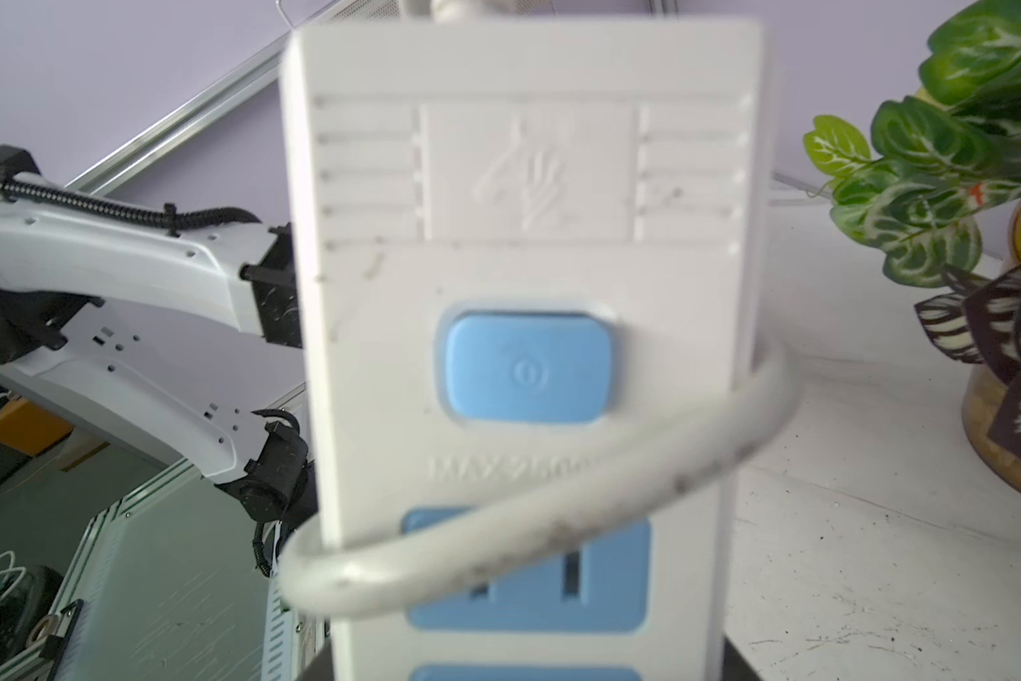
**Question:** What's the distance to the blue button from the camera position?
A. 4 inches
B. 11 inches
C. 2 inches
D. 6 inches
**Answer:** C.

